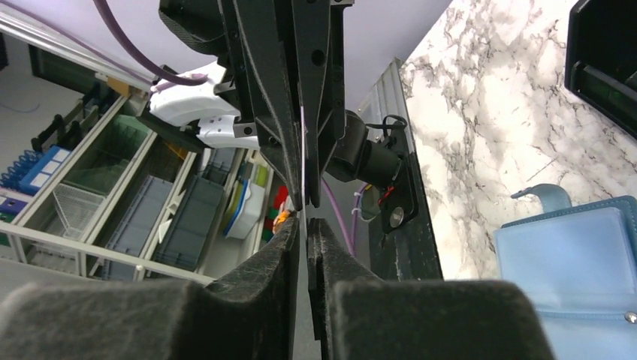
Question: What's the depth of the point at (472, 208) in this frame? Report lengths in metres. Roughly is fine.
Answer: roughly 0.35 metres

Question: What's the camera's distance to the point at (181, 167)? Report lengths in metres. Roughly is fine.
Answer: roughly 2.28 metres

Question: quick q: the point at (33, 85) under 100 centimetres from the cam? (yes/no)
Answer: no

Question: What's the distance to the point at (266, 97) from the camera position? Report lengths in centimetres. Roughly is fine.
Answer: roughly 17 centimetres

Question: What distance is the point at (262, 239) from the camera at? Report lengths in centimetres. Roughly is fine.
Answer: roughly 227 centimetres

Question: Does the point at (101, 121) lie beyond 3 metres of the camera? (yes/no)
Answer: no

